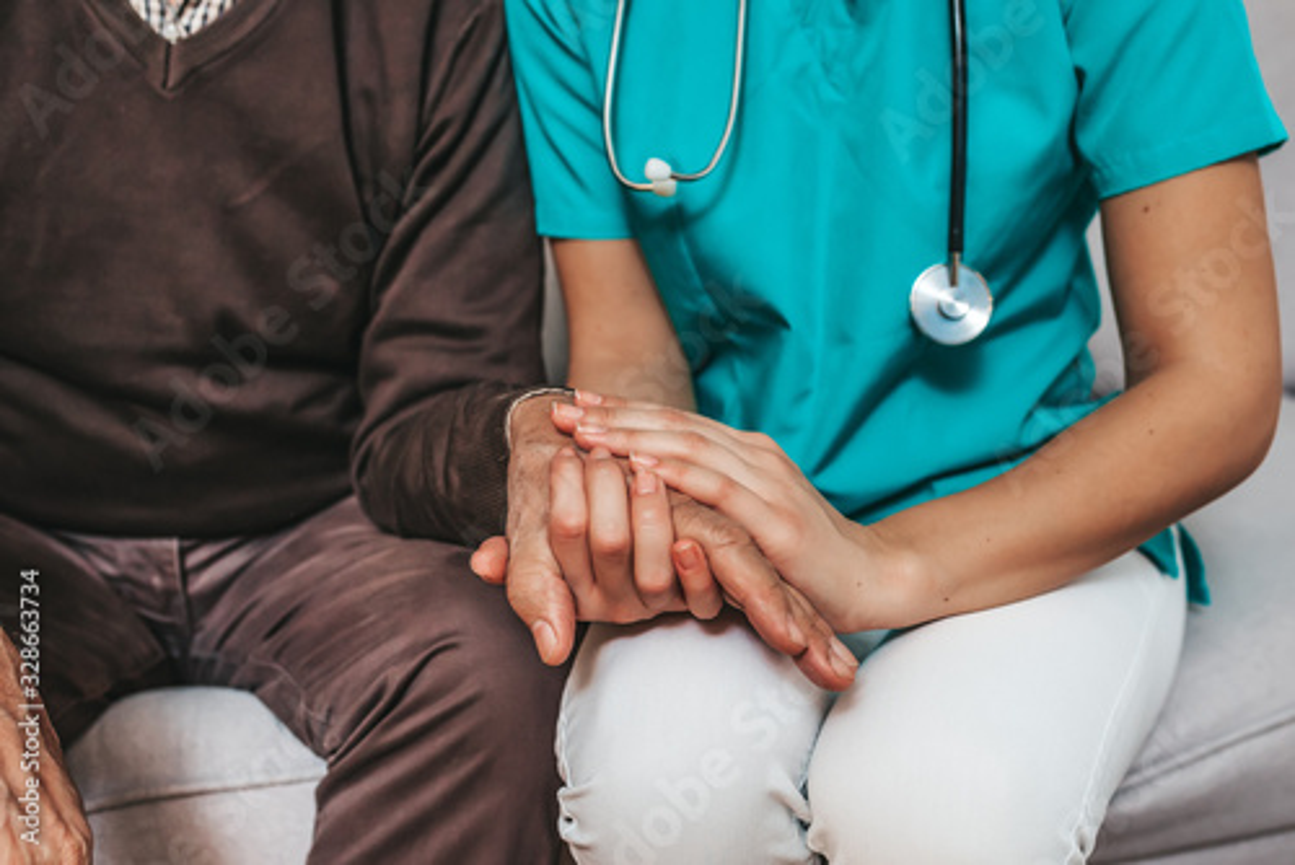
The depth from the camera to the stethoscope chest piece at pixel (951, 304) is one hundred eight centimetres.
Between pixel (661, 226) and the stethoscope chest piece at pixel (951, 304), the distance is nineteen centimetres.
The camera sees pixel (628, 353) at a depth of one hundred twenty-two centimetres.
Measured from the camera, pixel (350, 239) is one hundred twenty-three centimetres away.
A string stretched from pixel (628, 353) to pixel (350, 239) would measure eighteen centimetres.
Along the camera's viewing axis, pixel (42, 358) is one hundred twenty-one centimetres out.
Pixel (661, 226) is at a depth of one hundred seventeen centimetres.
